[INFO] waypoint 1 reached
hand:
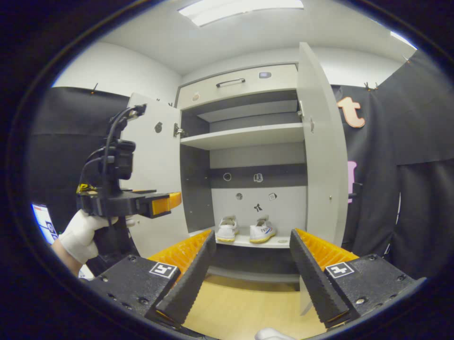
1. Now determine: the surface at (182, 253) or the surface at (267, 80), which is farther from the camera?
The surface at (267, 80) lies farther out.
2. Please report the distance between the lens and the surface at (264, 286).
Roughly 49.1 centimetres from the viewpoint.
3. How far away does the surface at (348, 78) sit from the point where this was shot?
Roughly 74.0 centimetres.
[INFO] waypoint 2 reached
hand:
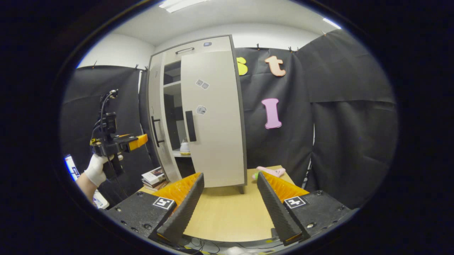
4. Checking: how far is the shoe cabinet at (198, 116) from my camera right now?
The shoe cabinet at (198, 116) sits about 49.9 centimetres away.
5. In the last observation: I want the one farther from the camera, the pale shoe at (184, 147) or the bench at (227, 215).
That's the pale shoe.
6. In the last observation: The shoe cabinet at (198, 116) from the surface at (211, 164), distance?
That's roughly 26.7 centimetres.
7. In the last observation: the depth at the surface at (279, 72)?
I'd say 92.9 centimetres.
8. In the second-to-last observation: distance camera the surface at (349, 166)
Roughly 74.6 centimetres from the viewpoint.
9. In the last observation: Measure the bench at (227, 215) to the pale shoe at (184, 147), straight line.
48.4 centimetres
